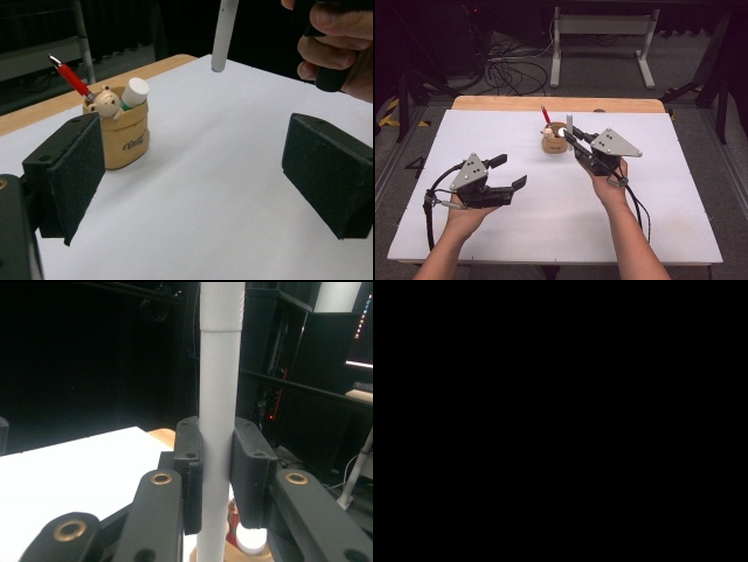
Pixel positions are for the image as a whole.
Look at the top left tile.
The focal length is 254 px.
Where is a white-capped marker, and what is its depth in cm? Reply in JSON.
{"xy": [135, 92], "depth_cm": 27.9}
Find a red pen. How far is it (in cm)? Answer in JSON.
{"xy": [69, 76], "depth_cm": 28.1}
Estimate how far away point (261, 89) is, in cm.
50.3
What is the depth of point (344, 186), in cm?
7.9
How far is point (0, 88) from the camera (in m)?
1.832
